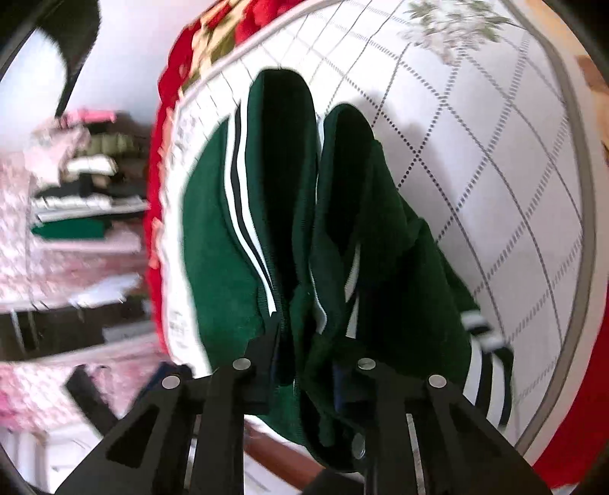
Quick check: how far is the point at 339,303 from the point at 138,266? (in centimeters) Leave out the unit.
218
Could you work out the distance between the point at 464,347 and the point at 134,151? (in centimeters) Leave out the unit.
231
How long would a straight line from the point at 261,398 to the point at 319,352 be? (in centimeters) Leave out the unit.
3
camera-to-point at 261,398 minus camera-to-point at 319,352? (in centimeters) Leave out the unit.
-2
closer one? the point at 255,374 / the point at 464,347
point at 255,374
